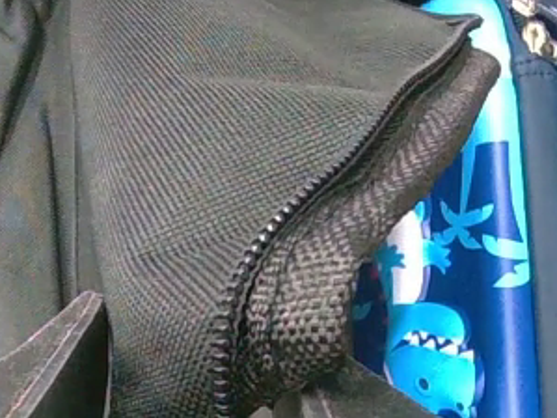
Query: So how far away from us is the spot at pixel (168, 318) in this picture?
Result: approximately 0.115 metres
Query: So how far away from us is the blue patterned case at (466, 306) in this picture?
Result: approximately 0.243 metres
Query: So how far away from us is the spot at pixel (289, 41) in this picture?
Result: approximately 0.163 metres
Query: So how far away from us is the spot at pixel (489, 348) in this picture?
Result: approximately 0.234 metres
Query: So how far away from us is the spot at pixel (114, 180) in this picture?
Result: approximately 0.142 metres
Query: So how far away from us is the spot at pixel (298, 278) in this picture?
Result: approximately 0.107 metres
